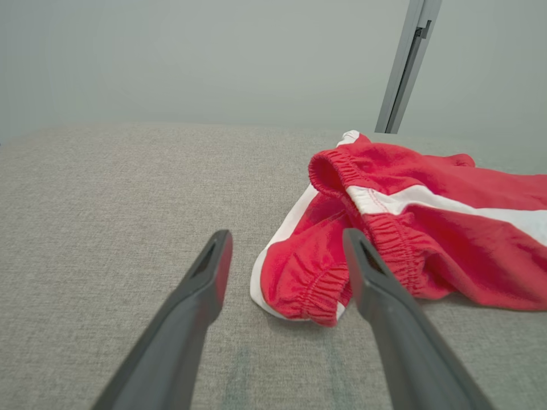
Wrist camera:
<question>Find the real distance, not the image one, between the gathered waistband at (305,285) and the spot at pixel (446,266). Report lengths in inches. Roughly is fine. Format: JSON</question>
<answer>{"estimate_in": 3}</answer>
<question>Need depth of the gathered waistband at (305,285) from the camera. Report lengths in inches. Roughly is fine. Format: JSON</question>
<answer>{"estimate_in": 6}</answer>
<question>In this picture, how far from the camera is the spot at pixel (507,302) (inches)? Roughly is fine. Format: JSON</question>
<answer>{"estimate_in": 6}</answer>
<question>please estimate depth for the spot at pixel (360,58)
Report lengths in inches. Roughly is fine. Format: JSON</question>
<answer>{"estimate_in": 24}</answer>
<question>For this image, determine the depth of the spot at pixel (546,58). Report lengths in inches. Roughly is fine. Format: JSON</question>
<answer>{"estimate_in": 23}</answer>
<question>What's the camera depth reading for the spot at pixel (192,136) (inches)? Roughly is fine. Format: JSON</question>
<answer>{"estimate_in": 14}</answer>
